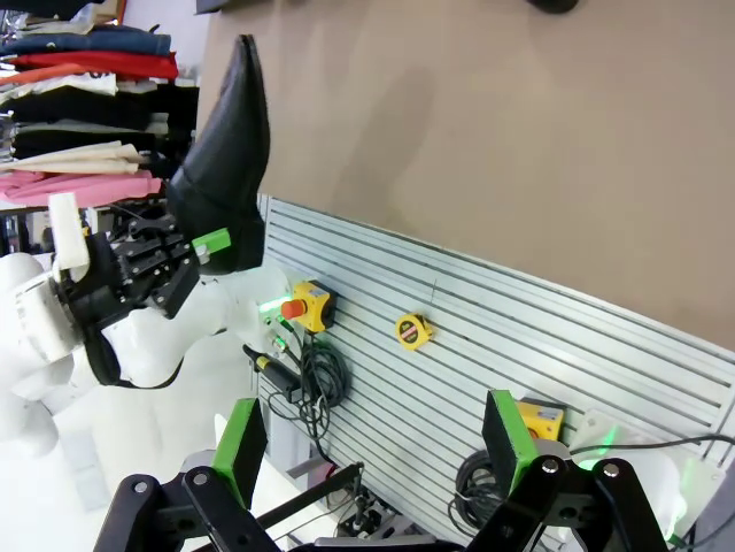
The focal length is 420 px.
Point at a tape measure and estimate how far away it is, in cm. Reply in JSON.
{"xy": [415, 332], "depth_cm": 68.8}
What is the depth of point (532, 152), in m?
0.387
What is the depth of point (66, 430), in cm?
152.2
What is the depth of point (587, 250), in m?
0.366
